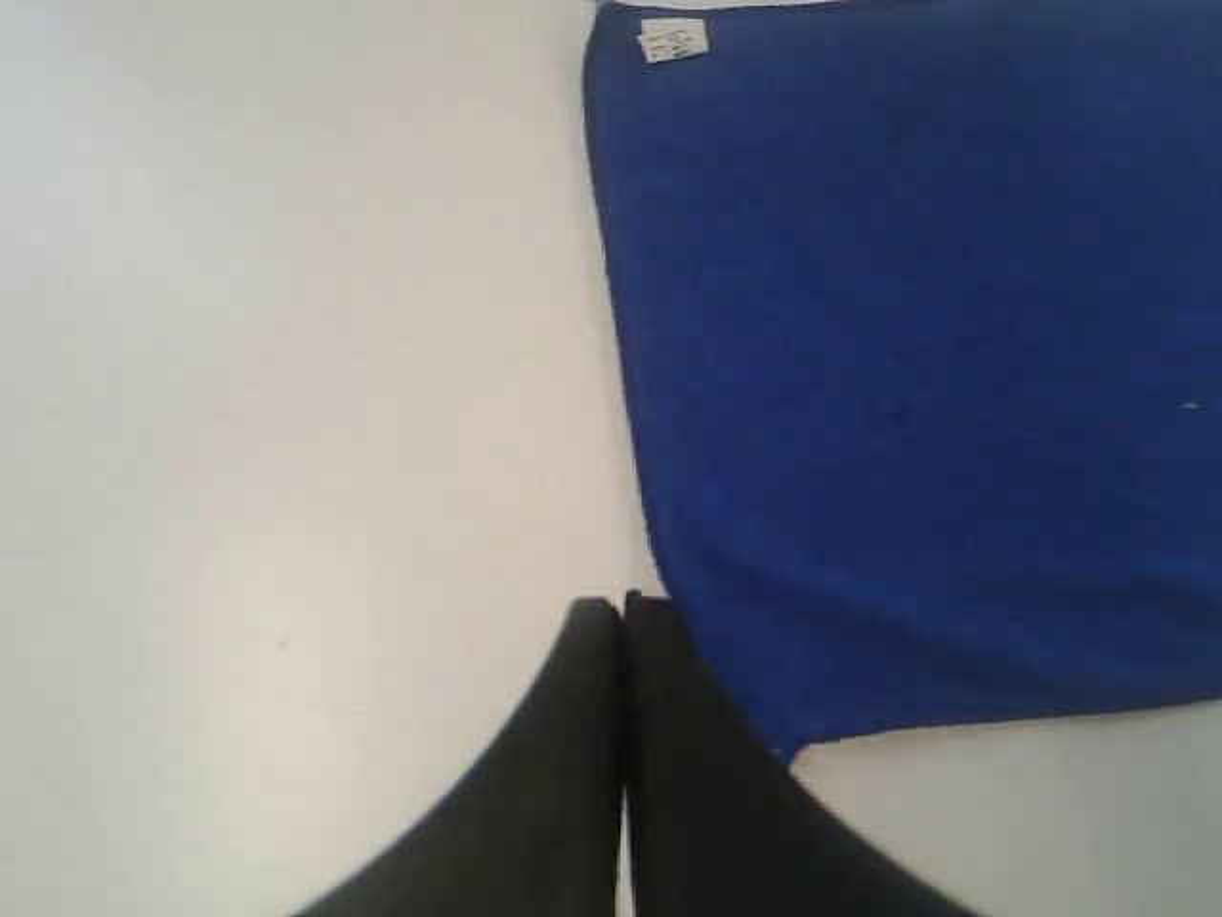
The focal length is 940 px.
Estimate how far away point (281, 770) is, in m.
0.309
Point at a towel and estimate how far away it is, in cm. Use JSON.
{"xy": [917, 365], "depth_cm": 34.3}
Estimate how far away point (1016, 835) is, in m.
0.301
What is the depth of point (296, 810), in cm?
30.5
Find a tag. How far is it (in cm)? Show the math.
Location: (669, 39)
Edge pixels: (638, 42), (707, 36)
Size in pixels = √((707 - 638)² + (42 - 36)²) = 69 px
Physical size ≈ 2.8 cm
Depth = focal length · physical size / size in pixels = 940 · 2.8 / 69 = 38.1 cm
